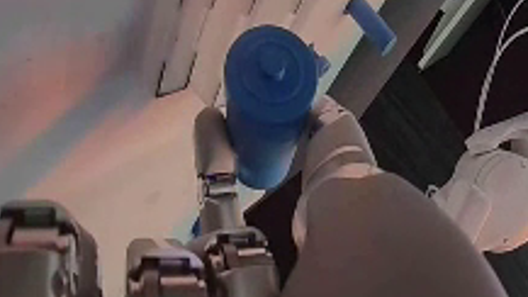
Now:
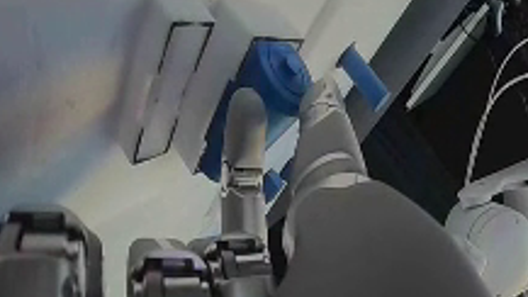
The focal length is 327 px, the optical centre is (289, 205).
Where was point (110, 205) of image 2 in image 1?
[134, 143]
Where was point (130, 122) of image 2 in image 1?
[153, 58]
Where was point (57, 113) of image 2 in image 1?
[87, 48]
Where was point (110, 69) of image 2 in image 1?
[135, 7]
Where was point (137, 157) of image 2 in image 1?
[159, 91]
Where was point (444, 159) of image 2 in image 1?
[455, 117]
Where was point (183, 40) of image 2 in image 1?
out of view
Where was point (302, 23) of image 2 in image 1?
out of view
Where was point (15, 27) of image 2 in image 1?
out of view
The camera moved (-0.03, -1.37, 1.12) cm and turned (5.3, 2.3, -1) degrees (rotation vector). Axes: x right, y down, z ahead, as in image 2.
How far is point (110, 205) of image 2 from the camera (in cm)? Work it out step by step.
In image 1: (134, 143)
Lens distortion: too large to triangulate
Depth by eye: about 15.2 cm
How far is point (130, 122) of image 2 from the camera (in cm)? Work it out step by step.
In image 1: (153, 58)
Lens distortion: too large to triangulate
Depth by eye: about 11.5 cm
